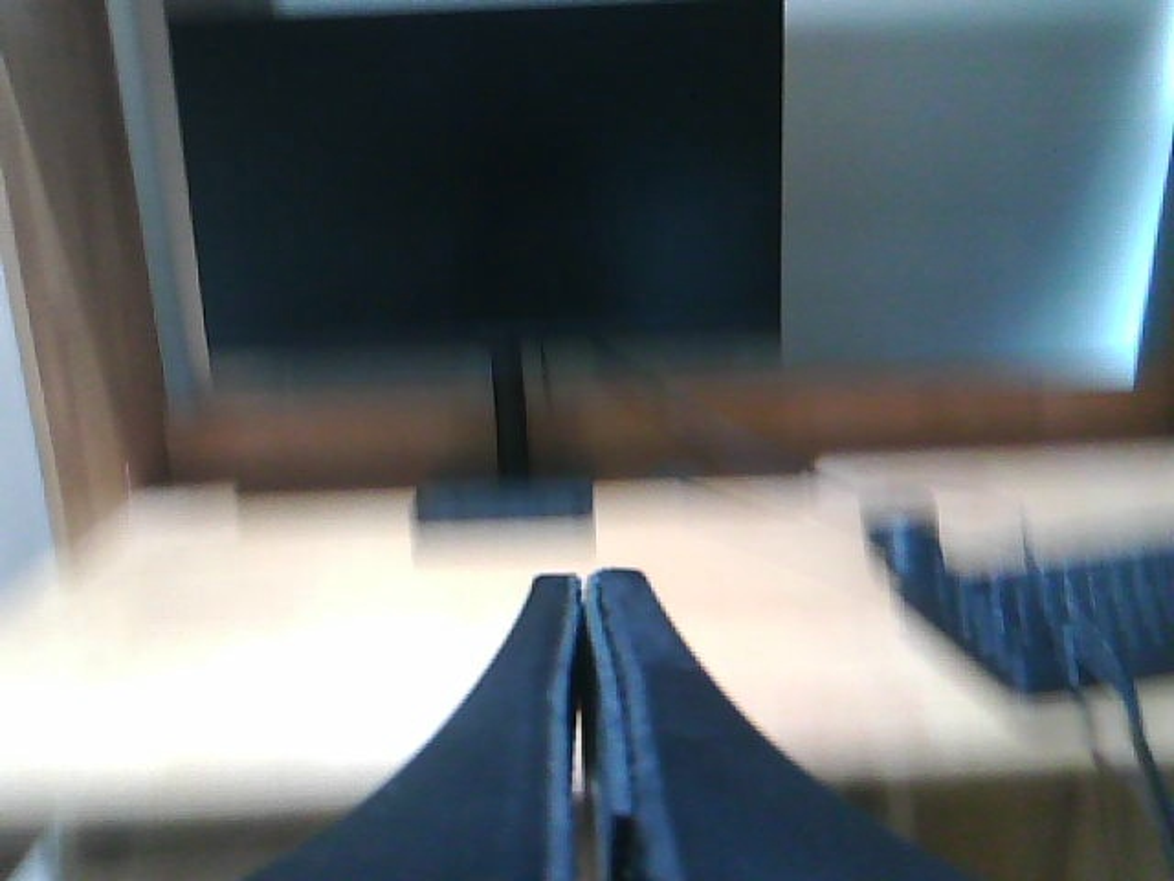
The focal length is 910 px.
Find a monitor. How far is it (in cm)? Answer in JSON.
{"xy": [488, 182], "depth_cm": 85.1}
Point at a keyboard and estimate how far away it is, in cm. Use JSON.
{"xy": [1028, 599], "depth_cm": 61.9}
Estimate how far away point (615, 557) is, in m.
0.779
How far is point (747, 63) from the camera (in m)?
0.836
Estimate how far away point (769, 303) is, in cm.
89.0
